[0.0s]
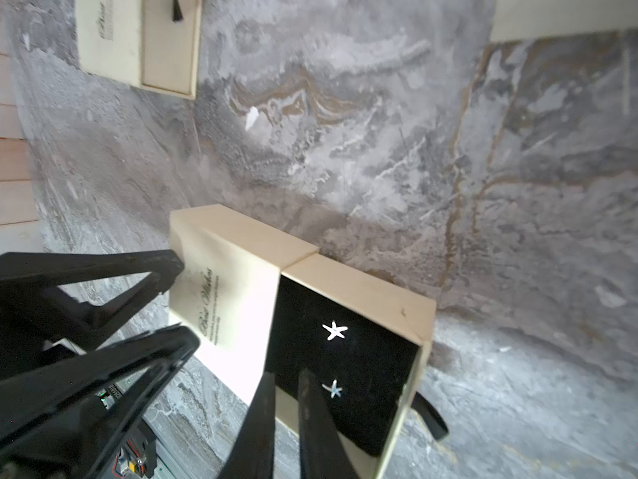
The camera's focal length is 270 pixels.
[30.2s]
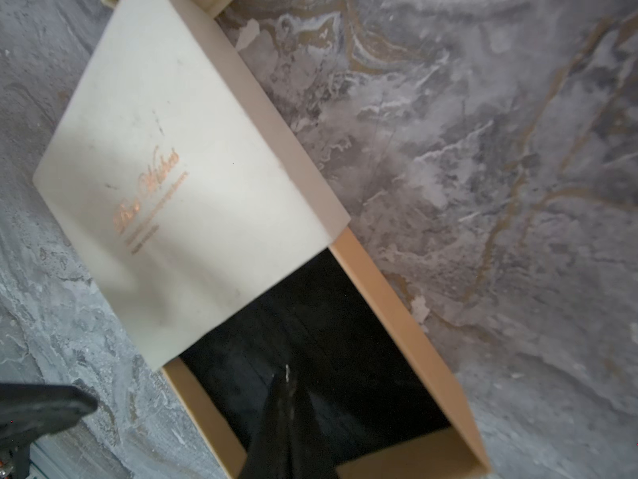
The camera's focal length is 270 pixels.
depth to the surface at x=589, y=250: 9.0 cm
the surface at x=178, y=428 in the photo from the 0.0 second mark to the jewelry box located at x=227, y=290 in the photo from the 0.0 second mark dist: 23.4 cm
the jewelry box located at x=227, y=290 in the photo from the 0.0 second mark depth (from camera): 12.8 cm
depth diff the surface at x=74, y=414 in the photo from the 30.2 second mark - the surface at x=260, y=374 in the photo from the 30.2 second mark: -3.4 cm
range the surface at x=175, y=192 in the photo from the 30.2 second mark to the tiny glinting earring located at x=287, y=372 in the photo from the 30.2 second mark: 6.8 cm
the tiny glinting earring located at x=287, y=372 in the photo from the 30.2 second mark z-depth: 9.3 cm
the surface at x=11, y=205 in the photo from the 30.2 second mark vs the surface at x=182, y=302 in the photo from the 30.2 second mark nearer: The surface at x=182, y=302 in the photo from the 30.2 second mark
